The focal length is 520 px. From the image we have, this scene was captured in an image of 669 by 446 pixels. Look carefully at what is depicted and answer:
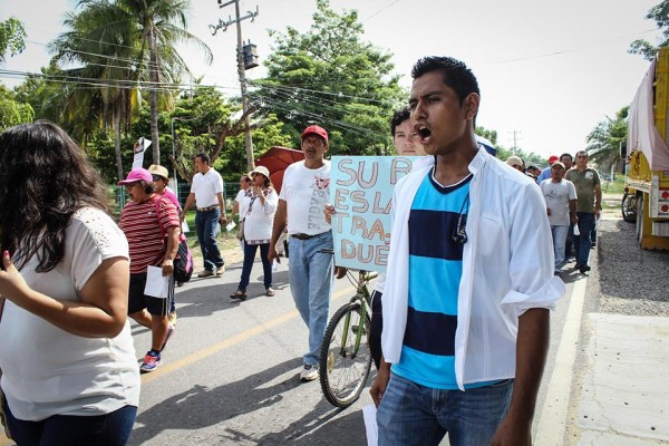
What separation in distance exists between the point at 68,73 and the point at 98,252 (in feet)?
90.4

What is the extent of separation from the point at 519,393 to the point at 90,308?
136 centimetres

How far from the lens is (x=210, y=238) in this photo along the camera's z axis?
892 cm

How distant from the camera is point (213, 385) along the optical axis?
4.25m

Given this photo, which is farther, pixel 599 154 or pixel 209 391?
pixel 599 154

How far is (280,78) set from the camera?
34781 mm

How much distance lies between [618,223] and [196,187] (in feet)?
46.1

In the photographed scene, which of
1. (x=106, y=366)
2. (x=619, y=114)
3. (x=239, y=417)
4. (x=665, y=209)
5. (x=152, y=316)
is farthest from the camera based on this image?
(x=619, y=114)

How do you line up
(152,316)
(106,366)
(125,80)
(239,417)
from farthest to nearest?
(125,80) > (152,316) > (239,417) > (106,366)

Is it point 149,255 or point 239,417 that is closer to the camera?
point 239,417

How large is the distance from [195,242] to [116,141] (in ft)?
56.2

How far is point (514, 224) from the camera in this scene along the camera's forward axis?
63.7 inches

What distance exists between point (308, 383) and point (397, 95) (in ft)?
116

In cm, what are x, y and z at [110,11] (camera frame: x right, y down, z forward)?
(-935, -883, 2192)

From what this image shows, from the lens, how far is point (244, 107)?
840 inches

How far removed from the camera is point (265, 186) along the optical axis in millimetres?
7832

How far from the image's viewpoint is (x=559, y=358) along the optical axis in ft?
15.6

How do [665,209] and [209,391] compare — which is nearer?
[209,391]

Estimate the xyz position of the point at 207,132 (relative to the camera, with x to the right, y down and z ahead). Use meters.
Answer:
(-6.14, -4.41, 25.44)

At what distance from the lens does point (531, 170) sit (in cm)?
1305

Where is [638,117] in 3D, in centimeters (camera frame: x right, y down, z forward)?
(646, -224, 1115)

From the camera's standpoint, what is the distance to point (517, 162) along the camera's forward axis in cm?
893

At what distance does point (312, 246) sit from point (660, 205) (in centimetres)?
729
